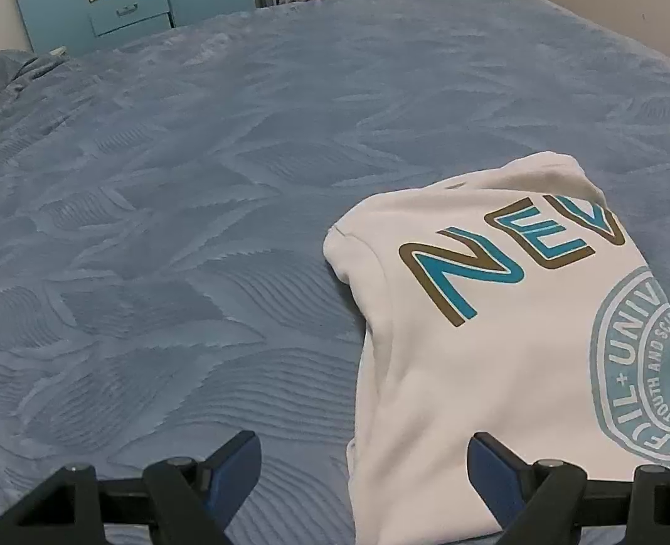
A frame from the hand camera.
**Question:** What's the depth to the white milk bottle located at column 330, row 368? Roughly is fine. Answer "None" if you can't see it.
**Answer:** None

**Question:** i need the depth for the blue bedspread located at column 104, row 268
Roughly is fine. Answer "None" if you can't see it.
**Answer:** The depth is 17 inches.

